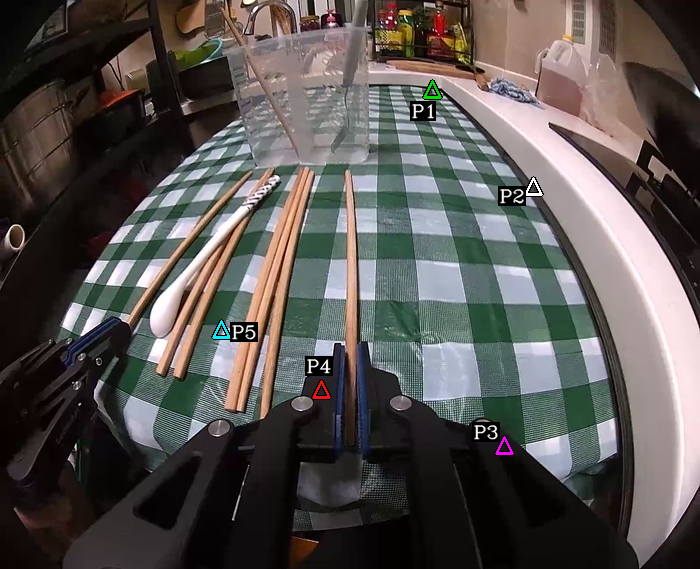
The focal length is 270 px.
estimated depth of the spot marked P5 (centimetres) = 15.0
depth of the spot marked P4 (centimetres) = 9.0
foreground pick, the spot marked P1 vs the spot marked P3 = spot marked P3
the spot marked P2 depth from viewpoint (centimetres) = 22.3
